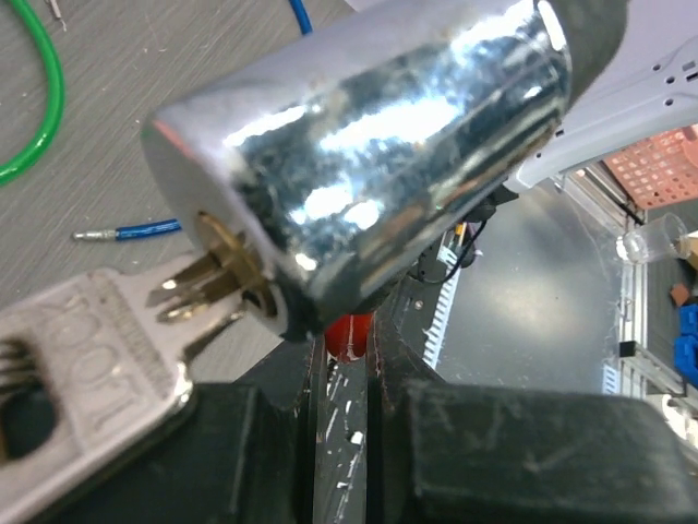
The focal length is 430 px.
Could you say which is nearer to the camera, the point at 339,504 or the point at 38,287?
the point at 38,287

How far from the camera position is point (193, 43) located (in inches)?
18.95

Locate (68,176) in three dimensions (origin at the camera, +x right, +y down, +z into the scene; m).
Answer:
(-0.251, -0.078, 0.378)

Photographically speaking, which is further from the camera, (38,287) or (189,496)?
(38,287)

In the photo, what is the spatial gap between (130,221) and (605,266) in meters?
0.807

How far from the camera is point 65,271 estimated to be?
35.8cm

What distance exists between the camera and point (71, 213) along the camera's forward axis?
372 mm

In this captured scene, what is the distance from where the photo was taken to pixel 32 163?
1.188ft

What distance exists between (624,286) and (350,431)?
0.656 meters

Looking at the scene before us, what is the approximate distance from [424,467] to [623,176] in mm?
1052

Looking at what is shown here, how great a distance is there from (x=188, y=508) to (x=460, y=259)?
594 mm

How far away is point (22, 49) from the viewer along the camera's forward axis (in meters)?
0.387

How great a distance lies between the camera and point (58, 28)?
0.409 m

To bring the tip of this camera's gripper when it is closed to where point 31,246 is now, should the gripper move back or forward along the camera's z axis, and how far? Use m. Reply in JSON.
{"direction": "forward", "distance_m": 0.200}

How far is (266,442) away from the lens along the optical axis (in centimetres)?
4.9

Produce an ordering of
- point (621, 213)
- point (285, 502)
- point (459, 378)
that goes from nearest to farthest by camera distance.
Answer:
point (285, 502) → point (459, 378) → point (621, 213)

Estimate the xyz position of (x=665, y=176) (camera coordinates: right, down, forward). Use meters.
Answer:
(0.637, -0.175, 0.850)

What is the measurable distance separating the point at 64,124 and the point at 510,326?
592 mm

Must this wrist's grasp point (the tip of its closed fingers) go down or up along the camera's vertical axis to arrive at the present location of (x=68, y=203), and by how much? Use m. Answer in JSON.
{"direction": "up", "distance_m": 0.070}

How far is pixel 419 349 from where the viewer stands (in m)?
0.524

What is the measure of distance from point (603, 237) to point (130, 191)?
2.718 feet

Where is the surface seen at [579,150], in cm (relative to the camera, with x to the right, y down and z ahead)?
(22.1, -10.9, 40.7)

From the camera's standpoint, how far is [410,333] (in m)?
0.523

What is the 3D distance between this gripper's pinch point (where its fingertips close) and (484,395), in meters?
0.115

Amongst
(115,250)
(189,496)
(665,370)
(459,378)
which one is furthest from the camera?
(665,370)

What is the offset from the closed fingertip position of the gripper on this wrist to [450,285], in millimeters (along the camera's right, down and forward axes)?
(141, 13, 434)

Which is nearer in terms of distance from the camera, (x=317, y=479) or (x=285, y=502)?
(x=285, y=502)
